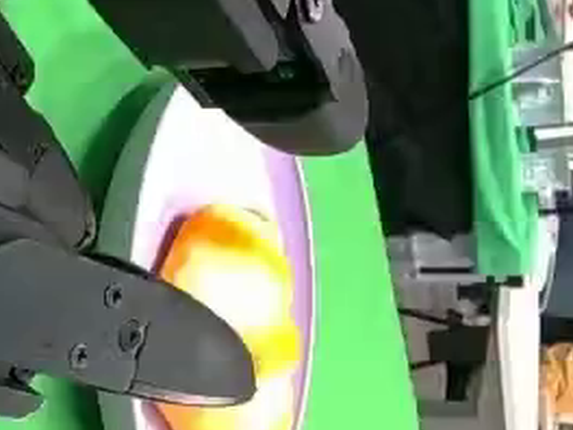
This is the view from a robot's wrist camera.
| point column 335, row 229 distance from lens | 58 centimeters |
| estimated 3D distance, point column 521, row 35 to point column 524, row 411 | 61 centimeters |
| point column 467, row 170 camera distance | 107 centimeters |
